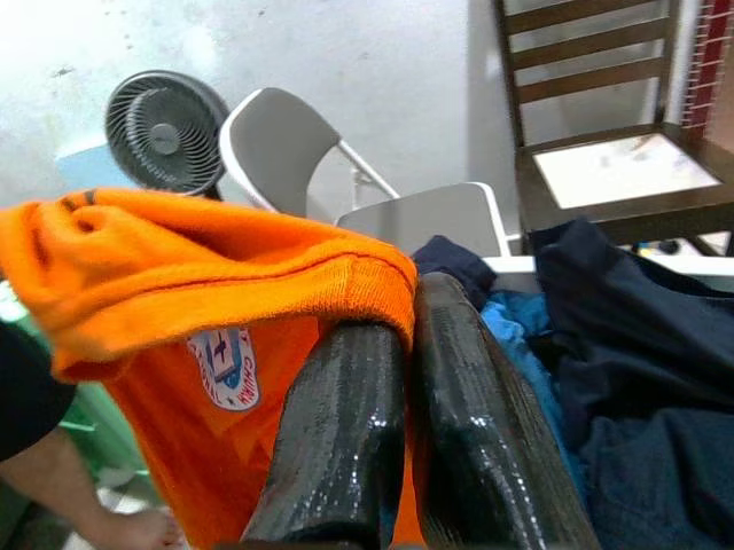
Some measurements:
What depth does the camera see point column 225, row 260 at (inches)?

~3.7 in.

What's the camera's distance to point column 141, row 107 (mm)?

~926 mm.

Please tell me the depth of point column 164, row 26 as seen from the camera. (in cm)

~115.5 cm.

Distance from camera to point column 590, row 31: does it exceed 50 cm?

Yes.

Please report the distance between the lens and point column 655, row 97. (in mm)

~1043 mm.

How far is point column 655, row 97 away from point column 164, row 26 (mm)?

~1183 mm.

